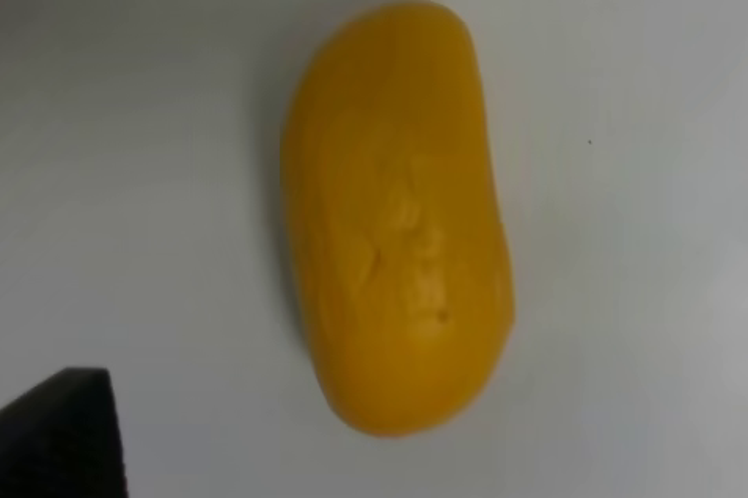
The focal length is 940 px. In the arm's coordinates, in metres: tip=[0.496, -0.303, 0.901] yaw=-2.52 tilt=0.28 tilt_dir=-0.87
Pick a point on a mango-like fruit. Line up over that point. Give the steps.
Mango-like fruit: pixel (395, 233)
Where the gripper would land: (505, 261)
Error right in the picture ~ -0.027 m
Error up in the picture ~ 0.011 m
Picture right, in the arm's axes = (cos(yaw), sin(yaw)) = (cos(-2.52), sin(-2.52)) = (-0.813, -0.582)
Picture up, in the arm's axes = (-sin(yaw), cos(yaw)) = (0.582, -0.813)
Move = error right * picture right + error up * picture up = -0.027 * (-0.813, -0.582) + 0.011 * (0.582, -0.813) = (0.028, 0.007) m
Goal = tip + move = (0.496, -0.303) + (0.028, 0.007) = (0.524, -0.296) m
Distance to move = sqrt(0.028**2 + 0.007**2) = 0.029 m
Already lined up (within 0.02 m)? 0.029 >= 0.02, so no
